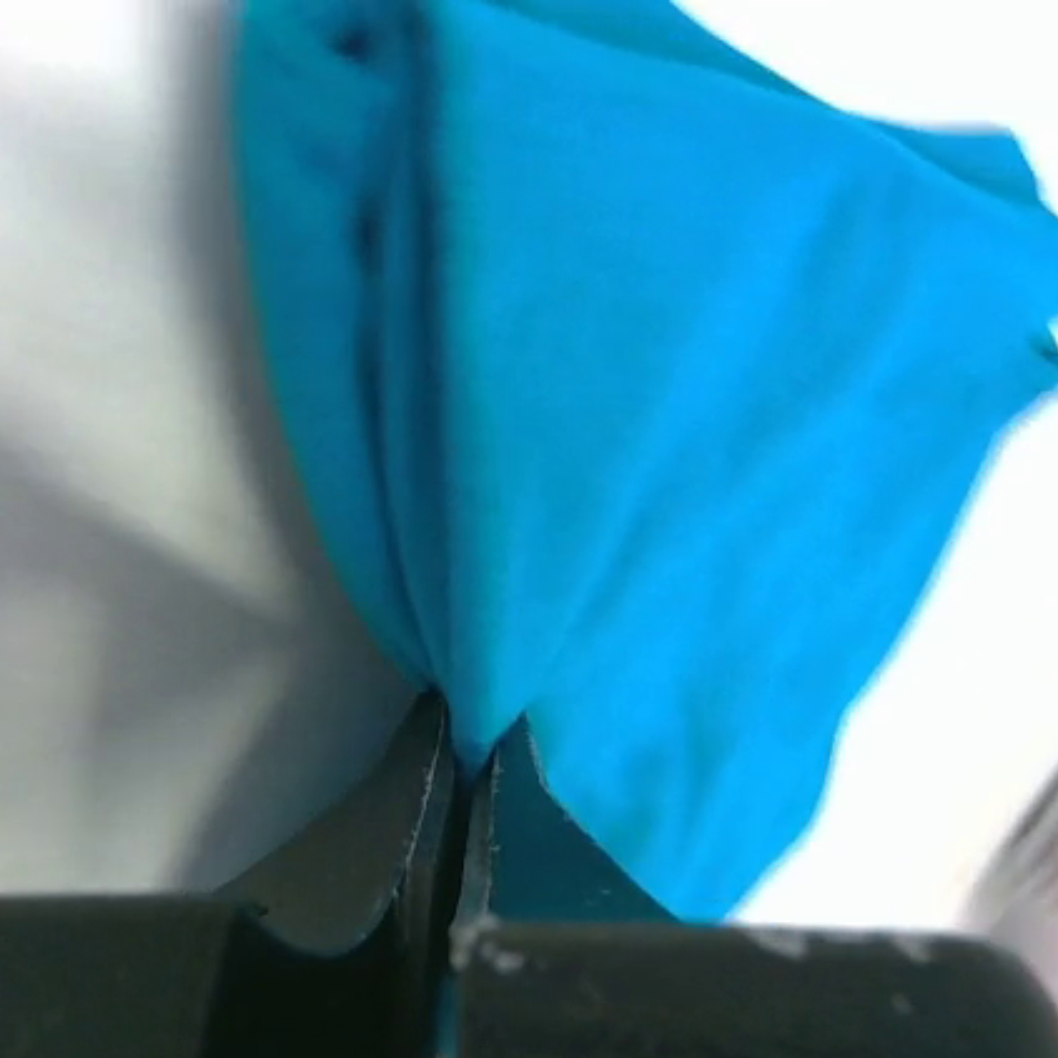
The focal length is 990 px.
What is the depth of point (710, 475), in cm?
19.4
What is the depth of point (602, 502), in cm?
17.0
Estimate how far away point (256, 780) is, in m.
0.171
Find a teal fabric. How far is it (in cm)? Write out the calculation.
Location: (655, 344)
Endpoints: (391, 651), (736, 54)
Size in the image = √((736 - 391)² + (651 - 54)²) = 690 px
Actual size ≈ 11.2 cm
Distance from the camera = focal length · actual size / size in the image = 990 · 11.2 / 690 = 16.1 cm
